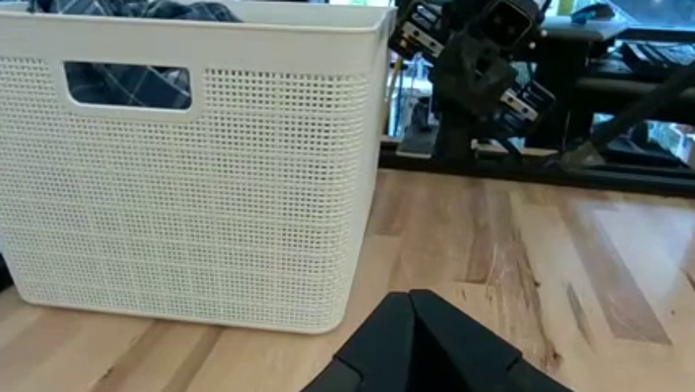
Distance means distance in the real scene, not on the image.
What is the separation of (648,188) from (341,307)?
1.666ft

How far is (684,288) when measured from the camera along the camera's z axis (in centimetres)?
44.3

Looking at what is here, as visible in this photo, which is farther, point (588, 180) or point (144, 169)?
point (588, 180)

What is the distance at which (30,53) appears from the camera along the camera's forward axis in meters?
0.314

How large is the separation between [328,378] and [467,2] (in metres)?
0.551

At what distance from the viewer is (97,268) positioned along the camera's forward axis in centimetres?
38.0

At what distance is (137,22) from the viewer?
0.976 ft

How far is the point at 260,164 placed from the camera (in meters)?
0.326

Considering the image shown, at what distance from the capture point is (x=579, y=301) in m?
0.424

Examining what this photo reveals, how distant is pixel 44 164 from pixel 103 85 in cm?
7.9

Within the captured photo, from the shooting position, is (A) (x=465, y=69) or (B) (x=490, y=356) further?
(A) (x=465, y=69)

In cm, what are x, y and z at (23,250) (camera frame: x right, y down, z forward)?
(-23.6, 4.0, 38.3)

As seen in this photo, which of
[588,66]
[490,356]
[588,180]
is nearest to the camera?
[490,356]

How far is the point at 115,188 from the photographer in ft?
1.140

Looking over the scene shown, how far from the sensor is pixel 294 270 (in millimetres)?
357

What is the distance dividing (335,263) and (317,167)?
69 millimetres

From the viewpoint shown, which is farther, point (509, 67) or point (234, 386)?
point (509, 67)

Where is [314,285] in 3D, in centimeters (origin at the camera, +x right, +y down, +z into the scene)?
(-2.3, 6.1, 35.9)

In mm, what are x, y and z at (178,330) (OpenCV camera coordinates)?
(-122, 97, 377)

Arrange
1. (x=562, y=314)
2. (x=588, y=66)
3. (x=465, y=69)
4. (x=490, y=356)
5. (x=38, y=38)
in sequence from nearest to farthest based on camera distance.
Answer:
1. (x=490, y=356)
2. (x=38, y=38)
3. (x=562, y=314)
4. (x=465, y=69)
5. (x=588, y=66)

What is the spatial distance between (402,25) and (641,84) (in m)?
0.670

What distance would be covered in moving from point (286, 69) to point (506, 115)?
0.341 metres

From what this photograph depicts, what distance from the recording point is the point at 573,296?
1.406 ft
